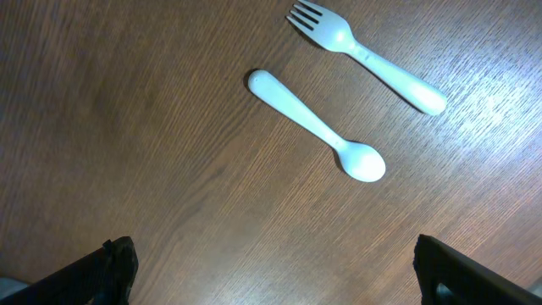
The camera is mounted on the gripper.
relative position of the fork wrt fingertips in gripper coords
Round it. right by 0.04m / up by 0.07m / forward by 0.17m
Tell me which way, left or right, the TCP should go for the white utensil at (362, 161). right
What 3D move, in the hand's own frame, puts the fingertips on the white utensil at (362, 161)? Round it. right by 0.09m / down by 0.04m / forward by 0.16m
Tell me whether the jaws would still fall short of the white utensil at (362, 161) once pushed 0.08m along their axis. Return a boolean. true
